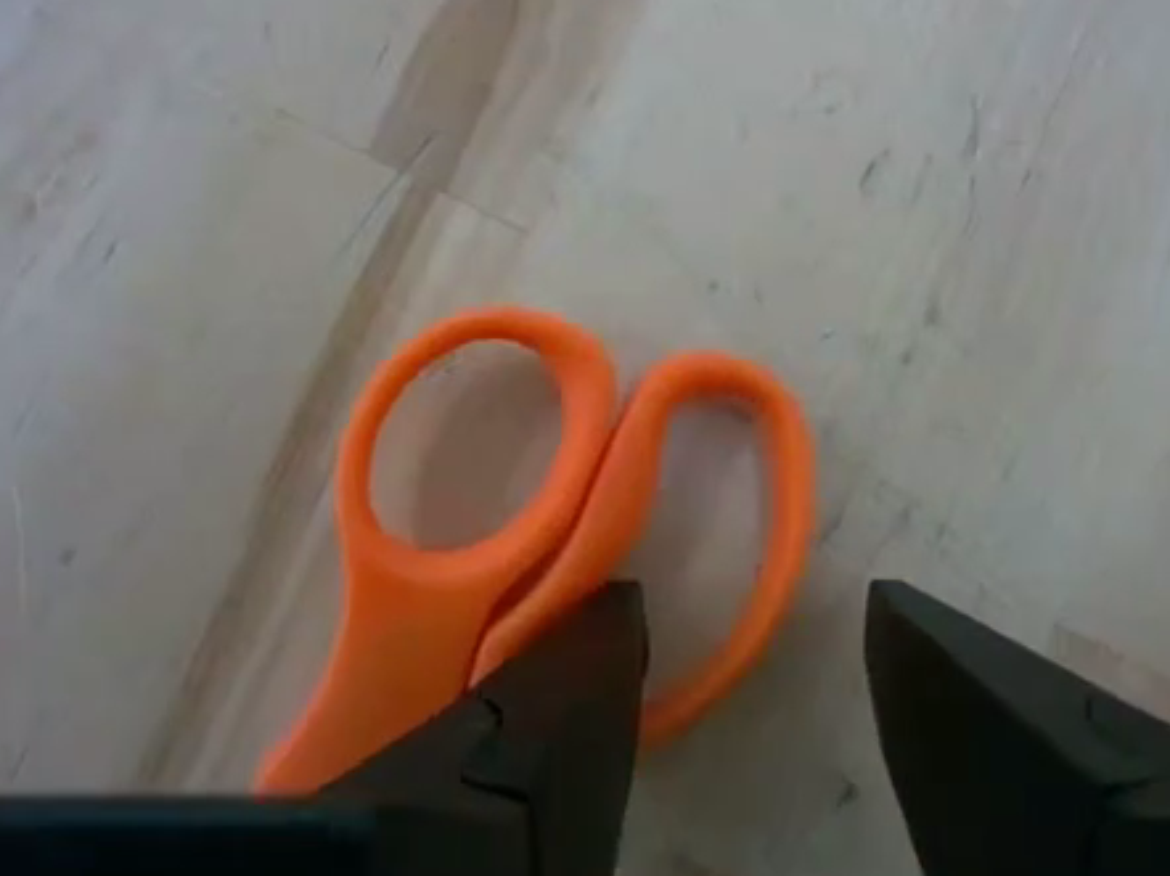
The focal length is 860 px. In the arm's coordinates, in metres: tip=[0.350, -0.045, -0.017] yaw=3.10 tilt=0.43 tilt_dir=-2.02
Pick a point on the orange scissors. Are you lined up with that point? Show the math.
Orange scissors: at (554, 546)
Where the gripper would land: (759, 613)
Error right in the image ≈ -0.026 m
Error up in the image ≈ 0.009 m
Image right, in the arm's axes = (cos(yaw), sin(yaw)) = (cos(3.10), sin(3.10)) = (-0.999, 0.042)
Image up, in the arm's axes = (-sin(yaw), cos(yaw)) = (-0.042, -0.999)
Move = error right * image right + error up * image up = -0.026 * (-0.999, 0.042) + 0.009 * (-0.042, -0.999) = (0.026, -0.010) m
New position = tip + move = (0.350, -0.045) + (0.026, -0.010) = (0.376, -0.055) m
Length of the move = sqrt(0.026^2 + (-0.010)^2) = 0.028 m
Lined up (within 0.02 m)? 0.028 >= 0.02, so no
